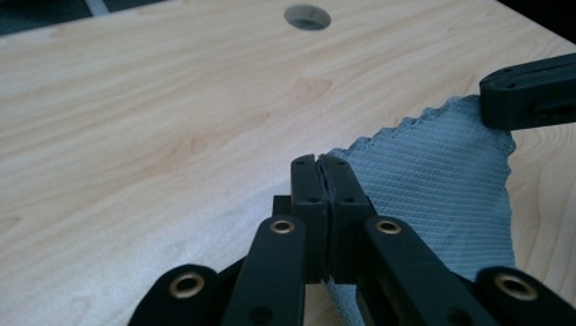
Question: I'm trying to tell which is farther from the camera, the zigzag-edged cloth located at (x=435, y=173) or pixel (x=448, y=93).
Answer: Between the zigzag-edged cloth located at (x=435, y=173) and pixel (x=448, y=93), the object deeper in the scene is pixel (x=448, y=93).

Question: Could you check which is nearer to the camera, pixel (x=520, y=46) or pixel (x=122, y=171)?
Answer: Comparing pixel (x=520, y=46) with pixel (x=122, y=171), the nearer to the camera is pixel (x=122, y=171).

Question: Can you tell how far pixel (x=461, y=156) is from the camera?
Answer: The z-distance from the camera to pixel (x=461, y=156) is 0.128 metres.

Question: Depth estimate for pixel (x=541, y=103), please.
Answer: The image puts pixel (x=541, y=103) at a depth of 0.121 metres.

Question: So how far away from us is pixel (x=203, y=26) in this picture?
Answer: From the look of it, pixel (x=203, y=26) is 0.279 metres from the camera.

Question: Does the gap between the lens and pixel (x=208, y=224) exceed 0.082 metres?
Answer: Yes.

